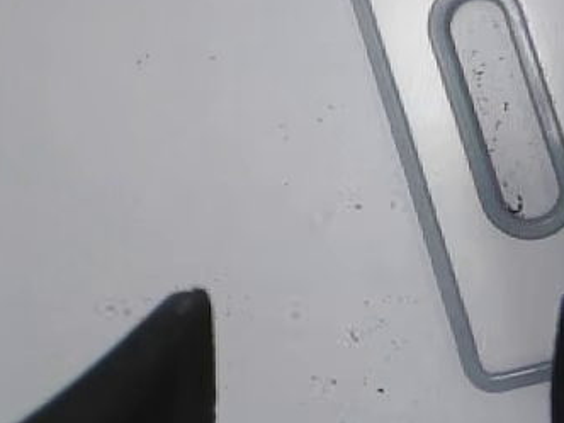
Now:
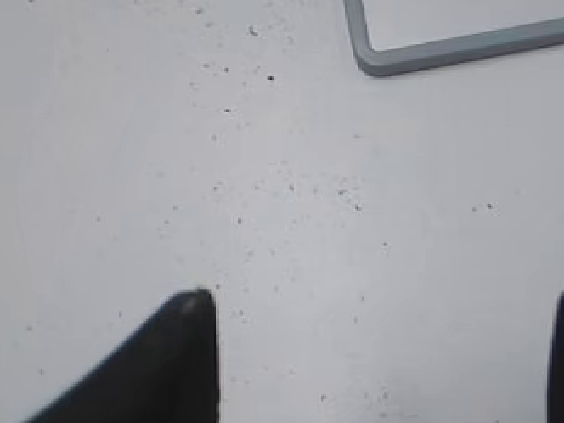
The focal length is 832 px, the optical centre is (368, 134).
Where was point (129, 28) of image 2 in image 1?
[234, 335]
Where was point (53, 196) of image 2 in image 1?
out of view
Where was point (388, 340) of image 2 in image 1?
out of view
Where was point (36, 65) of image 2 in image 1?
hidden
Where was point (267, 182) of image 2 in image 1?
out of view
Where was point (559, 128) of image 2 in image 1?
out of view
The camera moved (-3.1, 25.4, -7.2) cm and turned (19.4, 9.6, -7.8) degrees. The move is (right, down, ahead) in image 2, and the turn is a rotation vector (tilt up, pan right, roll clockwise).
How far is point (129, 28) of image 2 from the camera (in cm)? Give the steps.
Same point in image 1: (234, 335)
Lens distortion: small
Corrected for the turn = (234, 335) rotated by (-19.4, -9.6, 7.8) degrees = (-4, 657)
Disparity in y = 657 - 28 = 629 px
Pixels from centre = 657 - 134 = 523 px
Depth = (focal length * move down - pixels from centre * move ahead) / disparity = (832 * 25.4 - 523 * (-7.2)) / 629 = (21132.8 - (-3765.6)) / 629 = 24898.4 / 629 = 39.6 cm
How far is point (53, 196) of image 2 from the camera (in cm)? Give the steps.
Same point in image 1: out of view, so can't triangulate
Depth: about 37.0 cm
